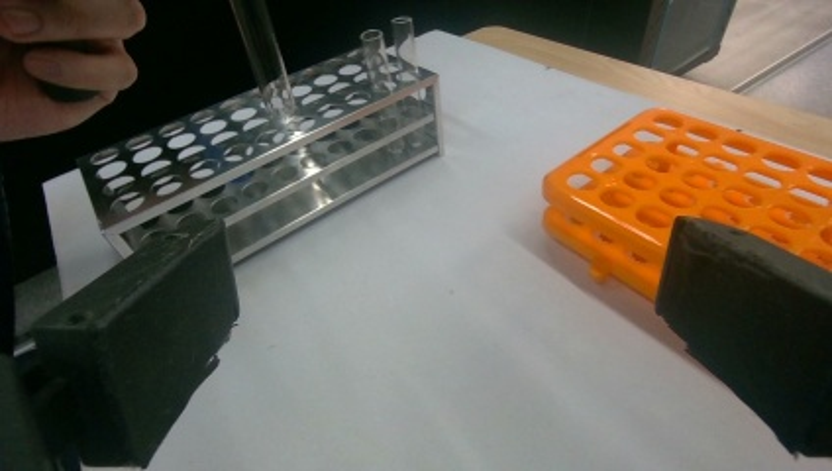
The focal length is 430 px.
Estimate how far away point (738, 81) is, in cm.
171.9
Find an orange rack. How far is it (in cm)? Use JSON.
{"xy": [707, 177], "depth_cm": 24.3}
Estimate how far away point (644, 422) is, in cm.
19.7
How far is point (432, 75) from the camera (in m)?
0.323
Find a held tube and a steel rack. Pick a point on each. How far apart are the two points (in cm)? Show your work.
Held tube: at (260, 50), depth ≈ 27.1 cm
Steel rack: at (265, 148), depth ≈ 27.6 cm
Difference across the image ≈ 6.2 cm
Depth difference = 27.6 - 27.1 = 0.5 cm
Distance = √(difference across the image² + depth difference²) = √(6.2² + 0.5²) = 6.2 cm
